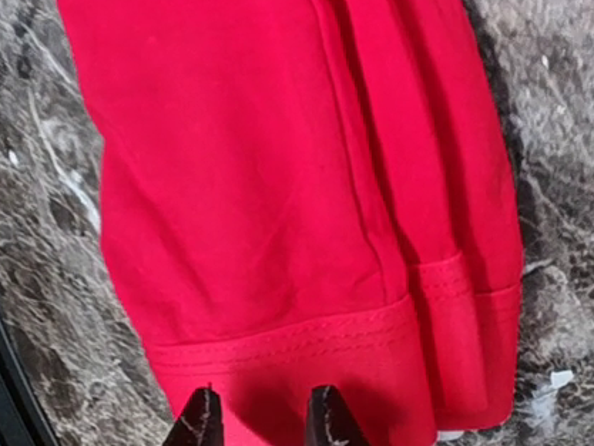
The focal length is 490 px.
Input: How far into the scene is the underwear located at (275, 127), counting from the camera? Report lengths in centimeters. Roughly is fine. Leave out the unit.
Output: 10
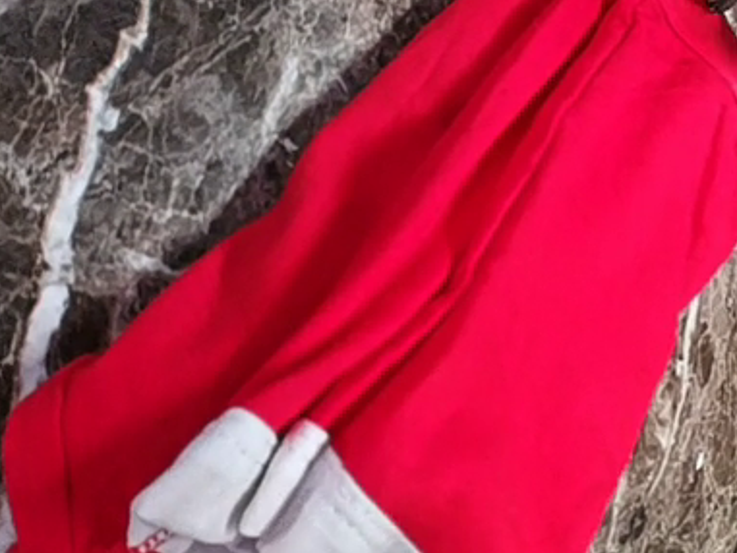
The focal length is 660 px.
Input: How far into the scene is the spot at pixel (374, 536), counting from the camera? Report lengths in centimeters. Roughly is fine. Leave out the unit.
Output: 10
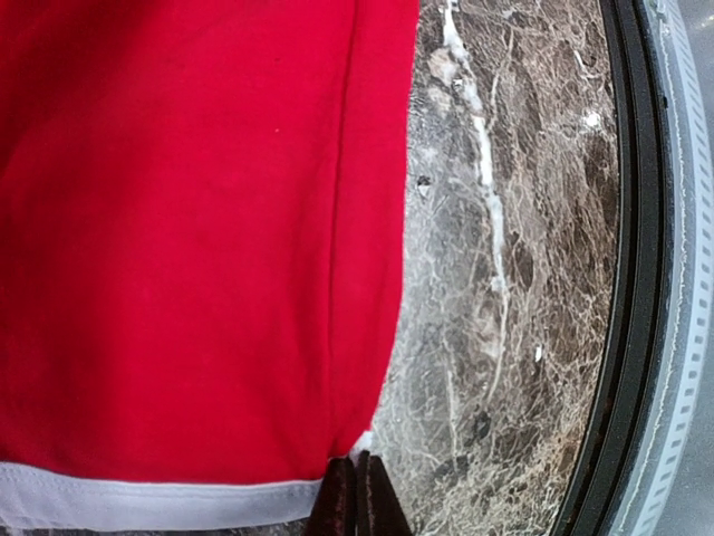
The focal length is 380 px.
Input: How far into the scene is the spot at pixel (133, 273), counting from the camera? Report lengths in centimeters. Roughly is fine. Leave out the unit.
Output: 8
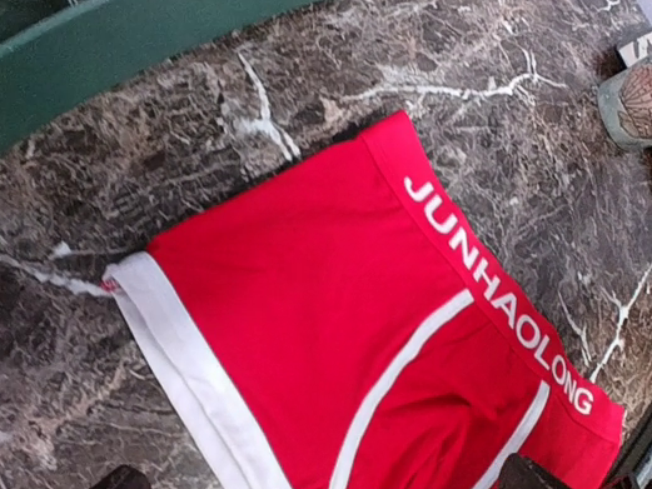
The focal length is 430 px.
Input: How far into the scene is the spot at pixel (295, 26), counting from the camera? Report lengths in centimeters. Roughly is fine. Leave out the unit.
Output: 24
